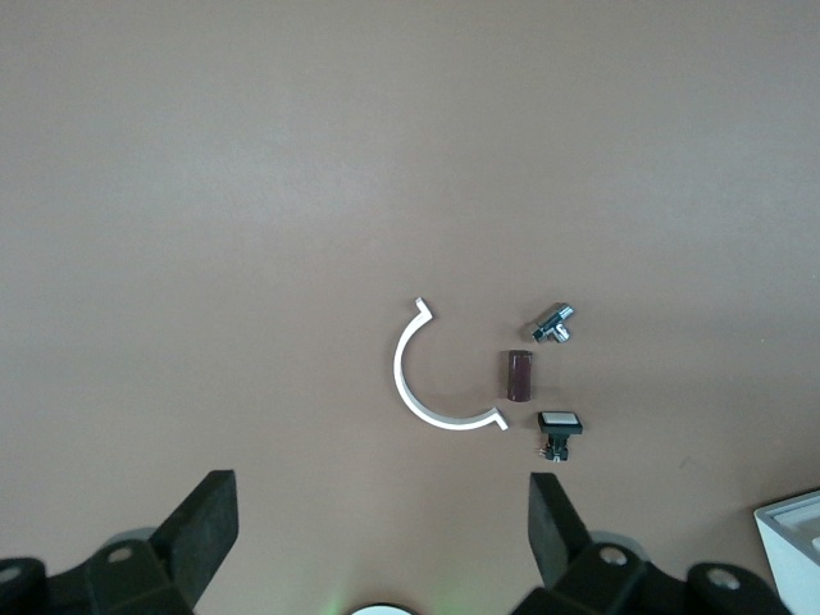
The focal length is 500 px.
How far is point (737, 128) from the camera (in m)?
0.58
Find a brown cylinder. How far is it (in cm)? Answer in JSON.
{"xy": [519, 368], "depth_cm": 61.7}
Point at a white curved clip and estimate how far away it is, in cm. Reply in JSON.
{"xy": [440, 422], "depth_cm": 63.6}
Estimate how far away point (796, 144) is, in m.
0.58
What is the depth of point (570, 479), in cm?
66.1
